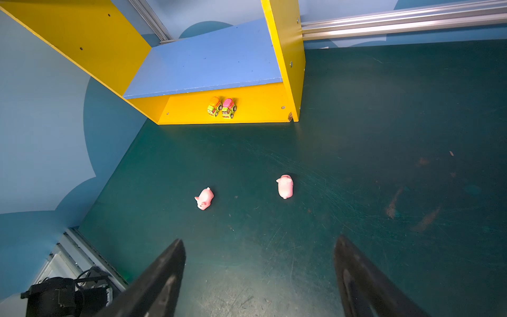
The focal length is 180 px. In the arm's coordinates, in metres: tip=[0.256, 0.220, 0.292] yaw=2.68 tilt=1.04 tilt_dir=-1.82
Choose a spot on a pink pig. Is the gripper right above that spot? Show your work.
Pink pig: at (286, 184)
Where the gripper would land: (306, 255)
Gap right in the picture ≈ -0.020 m
Gap up in the picture ≈ 0.119 m
Picture right, in the arm's axes = (cos(yaw), sin(yaw)) = (cos(2.68), sin(2.68)) = (-0.895, 0.445)
Picture up, in the arm's axes = (-sin(yaw), cos(yaw)) = (-0.445, -0.895)
Move = gap right × picture right + gap up × picture up = -0.020 × (-0.895, 0.445) + 0.119 × (-0.445, -0.895) = (-0.035, -0.115) m
New position = tip + move = (0.256, 0.220) + (-0.035, -0.115) = (0.221, 0.105) m
Length of the move = √((-0.035)² + (-0.115)²) = 0.120 m
Lined up (within 0.02 m)? 0.120 ≥ 0.02, so no
